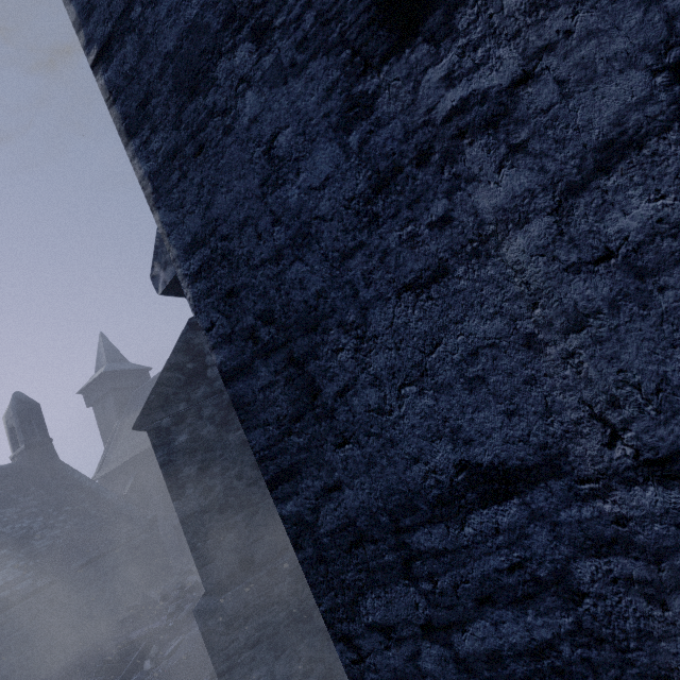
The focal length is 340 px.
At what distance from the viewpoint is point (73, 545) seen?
14250 millimetres

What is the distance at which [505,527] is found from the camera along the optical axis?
1.30m

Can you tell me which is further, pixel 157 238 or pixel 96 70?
pixel 157 238

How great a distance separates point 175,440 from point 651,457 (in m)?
5.22

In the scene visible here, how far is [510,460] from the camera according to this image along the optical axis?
1.29 meters

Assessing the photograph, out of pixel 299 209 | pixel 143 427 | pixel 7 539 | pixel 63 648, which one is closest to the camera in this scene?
pixel 299 209

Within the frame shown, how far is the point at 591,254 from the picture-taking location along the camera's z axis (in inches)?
46.1

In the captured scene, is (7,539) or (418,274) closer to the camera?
(418,274)

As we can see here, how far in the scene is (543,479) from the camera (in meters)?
1.24

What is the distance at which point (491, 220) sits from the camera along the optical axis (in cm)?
130

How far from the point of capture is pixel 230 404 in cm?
516

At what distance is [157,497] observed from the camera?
2264 cm

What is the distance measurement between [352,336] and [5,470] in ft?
82.8

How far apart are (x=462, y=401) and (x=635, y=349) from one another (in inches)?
22.9

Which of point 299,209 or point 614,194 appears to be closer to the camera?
point 614,194

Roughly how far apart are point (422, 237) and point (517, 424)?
82 cm

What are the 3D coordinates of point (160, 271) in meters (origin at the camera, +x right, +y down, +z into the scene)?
(-3.03, -1.16, 5.76)

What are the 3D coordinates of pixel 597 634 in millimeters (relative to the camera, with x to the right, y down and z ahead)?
(896, 1026, 1183)

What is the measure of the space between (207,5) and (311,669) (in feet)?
21.7

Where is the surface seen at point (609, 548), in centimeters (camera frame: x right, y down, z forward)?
(92, 72, 117)

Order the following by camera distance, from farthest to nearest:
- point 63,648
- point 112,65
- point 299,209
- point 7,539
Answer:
point 7,539 → point 63,648 → point 112,65 → point 299,209

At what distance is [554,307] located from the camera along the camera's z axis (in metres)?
1.22

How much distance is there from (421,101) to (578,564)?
1865mm
